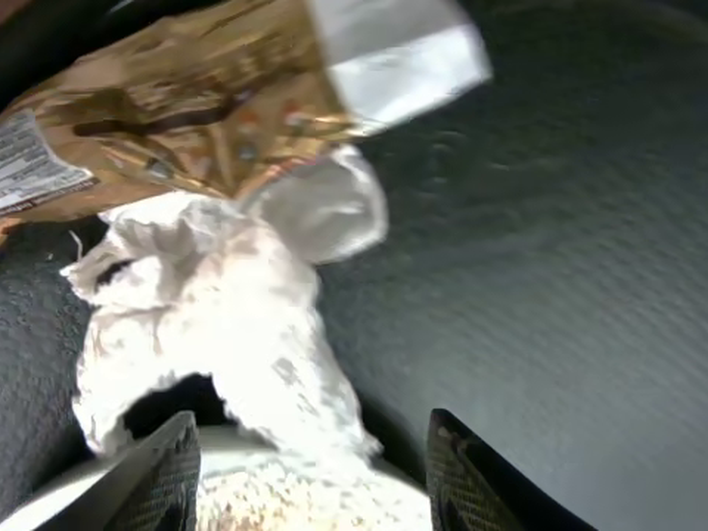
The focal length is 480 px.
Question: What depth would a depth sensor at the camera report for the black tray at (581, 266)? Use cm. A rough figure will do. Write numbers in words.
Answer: Fifteen centimetres.

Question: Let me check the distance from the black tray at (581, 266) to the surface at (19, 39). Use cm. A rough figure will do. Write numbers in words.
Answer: Sixteen centimetres.

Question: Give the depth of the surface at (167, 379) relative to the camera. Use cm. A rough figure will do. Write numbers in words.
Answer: Twelve centimetres.

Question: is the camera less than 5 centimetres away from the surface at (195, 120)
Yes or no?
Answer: No.

